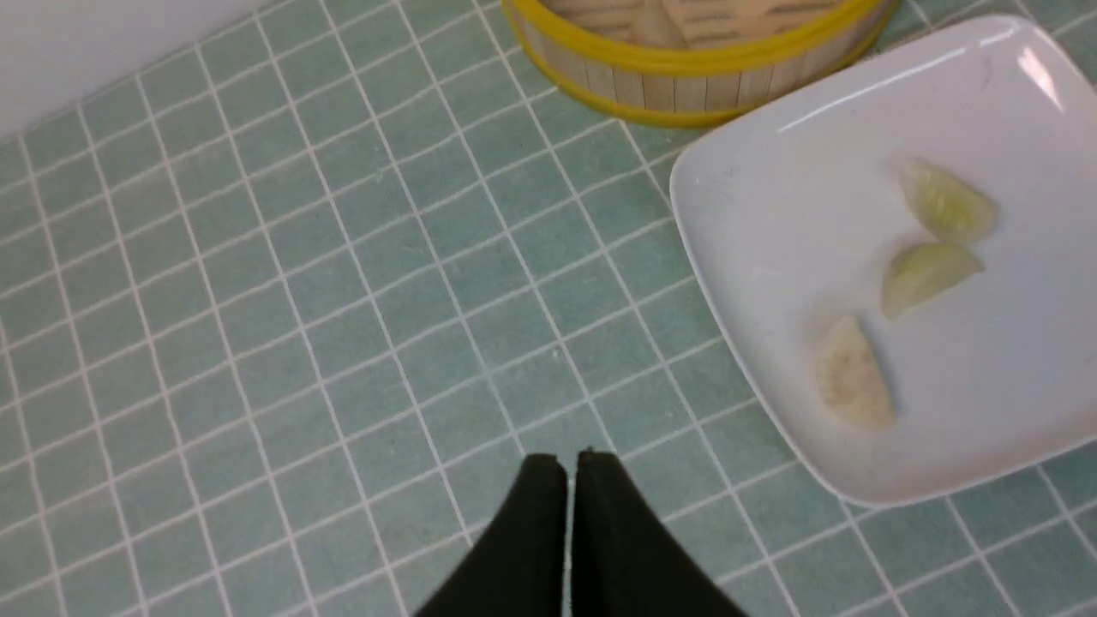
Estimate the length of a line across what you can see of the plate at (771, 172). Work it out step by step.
Actual span ≈ 23.6 cm
Edges: (850, 67), (1011, 471)
Apparent span = √((1011 - 850)² + (471 - 67)²) = 435 px
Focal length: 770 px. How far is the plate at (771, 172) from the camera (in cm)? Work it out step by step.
Depth = focal length × actual span / apparent span = 770 × 23.6 / 435 = 41.8 cm
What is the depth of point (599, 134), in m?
0.485
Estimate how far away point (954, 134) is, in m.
0.437
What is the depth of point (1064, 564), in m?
0.381
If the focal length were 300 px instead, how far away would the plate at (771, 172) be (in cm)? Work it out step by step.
Depth = focal length × actual span / apparent span = 300 × 23.6 / 435 = 16.3 cm
